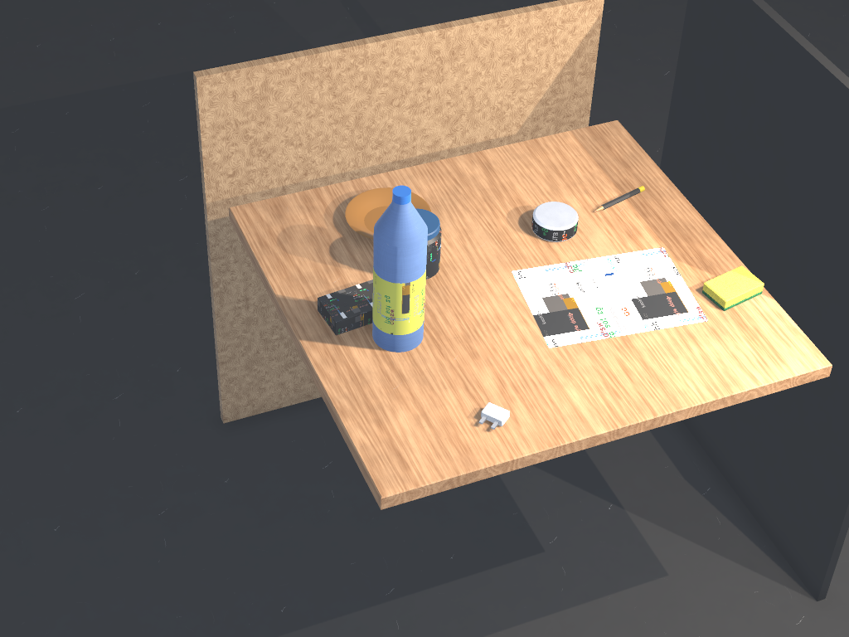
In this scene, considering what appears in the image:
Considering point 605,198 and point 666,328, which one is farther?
point 605,198

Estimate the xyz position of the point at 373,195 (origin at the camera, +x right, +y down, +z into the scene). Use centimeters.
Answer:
(-9.7, -23.3, 293.8)

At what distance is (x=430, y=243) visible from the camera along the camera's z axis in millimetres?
2725

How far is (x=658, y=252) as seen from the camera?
2863 mm

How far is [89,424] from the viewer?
3461 mm

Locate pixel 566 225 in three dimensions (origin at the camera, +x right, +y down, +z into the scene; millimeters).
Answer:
(262, -172, 2859)

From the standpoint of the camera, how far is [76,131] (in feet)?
14.061

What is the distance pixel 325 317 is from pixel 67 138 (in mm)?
1838

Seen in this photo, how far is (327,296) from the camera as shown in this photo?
2.694 meters

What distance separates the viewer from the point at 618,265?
9.287ft

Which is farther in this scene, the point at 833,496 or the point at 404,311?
the point at 833,496

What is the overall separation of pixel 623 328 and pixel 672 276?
0.178 m

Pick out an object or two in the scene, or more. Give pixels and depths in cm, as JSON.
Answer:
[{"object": "pencil", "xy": [621, 198], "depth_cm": 296.7}, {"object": "sponge", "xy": [733, 288], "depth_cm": 275.6}]

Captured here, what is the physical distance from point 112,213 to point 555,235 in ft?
5.156

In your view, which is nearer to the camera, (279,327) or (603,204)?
(603,204)

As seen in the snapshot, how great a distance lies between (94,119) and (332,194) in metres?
1.591

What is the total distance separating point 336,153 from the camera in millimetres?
3110

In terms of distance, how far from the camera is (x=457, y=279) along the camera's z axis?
278.7 centimetres
